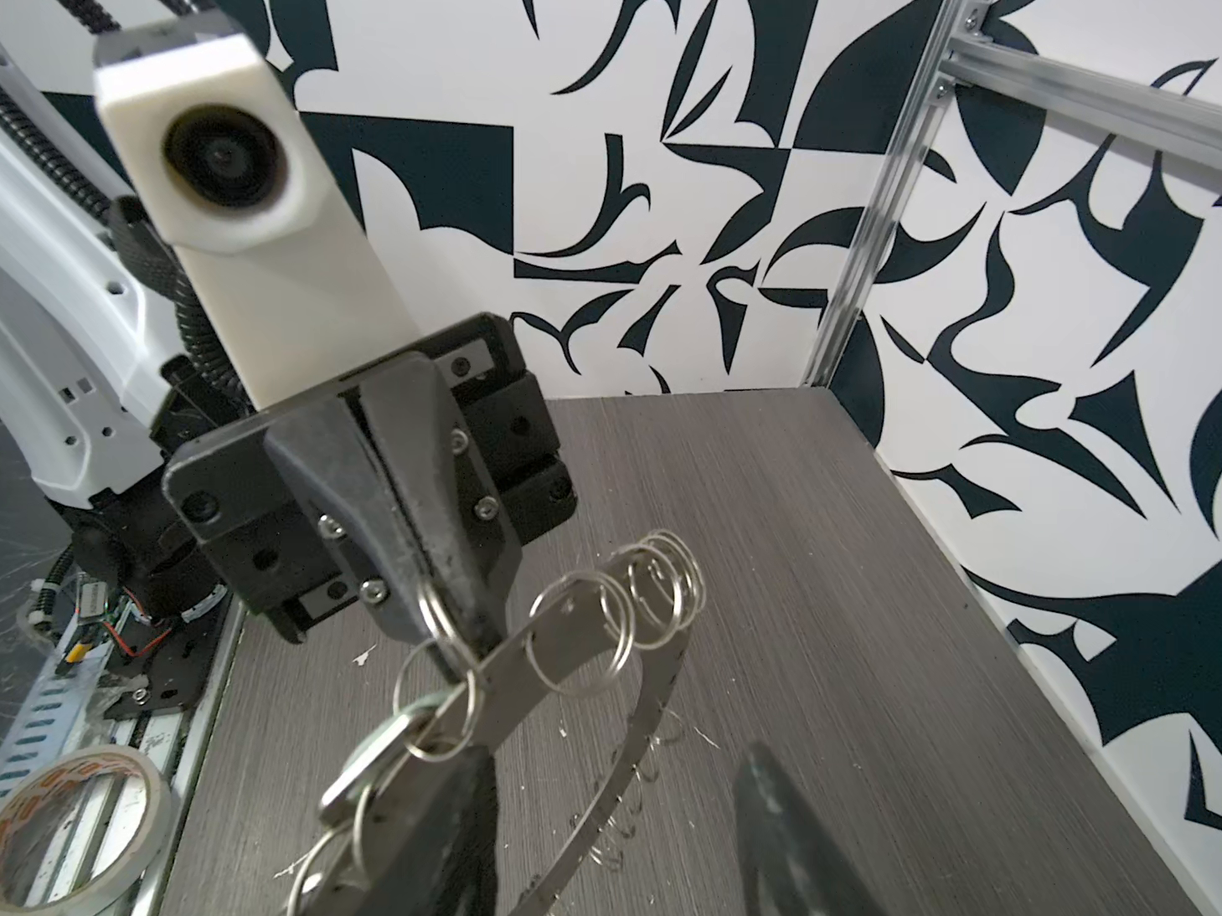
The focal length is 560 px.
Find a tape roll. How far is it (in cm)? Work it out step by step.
Location: (112, 759)
Opposite edges: (16, 787), (120, 896)
Size in the image = √((120 − 16)² + (896 − 787)²) = 151 px
Real size ≈ 9.6 cm
Depth = focal length × real size ÷ size in the image = 560 × 9.6 ÷ 151 = 35.6 cm
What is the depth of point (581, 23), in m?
0.554
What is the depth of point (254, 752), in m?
0.413
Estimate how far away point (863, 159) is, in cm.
70.1
